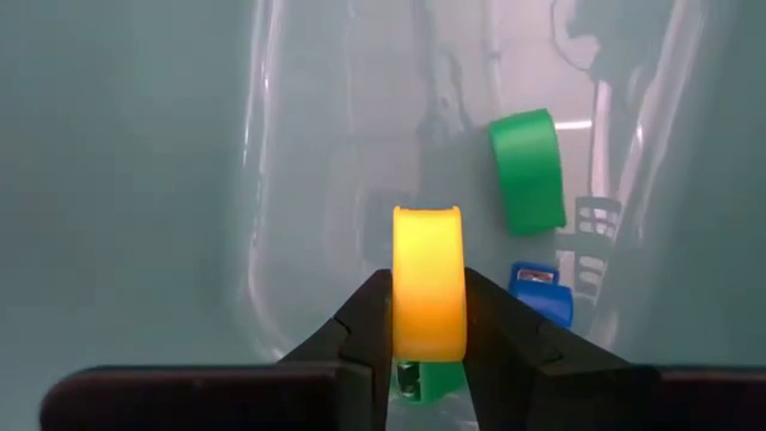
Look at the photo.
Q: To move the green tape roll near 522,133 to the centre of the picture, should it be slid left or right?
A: left
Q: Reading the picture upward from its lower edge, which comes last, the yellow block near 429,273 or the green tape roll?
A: the green tape roll
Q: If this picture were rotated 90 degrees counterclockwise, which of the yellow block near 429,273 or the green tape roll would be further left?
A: the green tape roll
